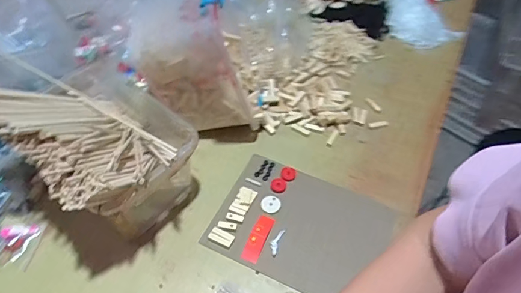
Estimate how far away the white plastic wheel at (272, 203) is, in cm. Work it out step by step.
Endpoints: (260, 204), (281, 204)
Physical span ≈ 3.8 cm
Span in pixels = 281 − 260 = 21 px
Focal length ≈ 400 px
Distance from the camera = focal length × physical span / span in pixels = 400 × 3.8 / 21 = 72.4 cm
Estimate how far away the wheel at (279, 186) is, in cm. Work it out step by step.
Endpoints: (270, 185), (286, 185)
Physical span ≈ 3.1 cm
Span in pixels = 286 − 270 = 16 px
Distance from the camera = focal length × physical span / span in pixels = 400 × 3.1 / 16 = 77.5 cm
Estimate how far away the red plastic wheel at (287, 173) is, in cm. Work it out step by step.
Endpoints: (280, 173), (296, 173)
Physical span ≈ 3.1 cm
Span in pixels = 296 − 280 = 16 px
Distance from the camera = focal length × physical span / span in pixels = 400 × 3.1 / 16 = 77.5 cm
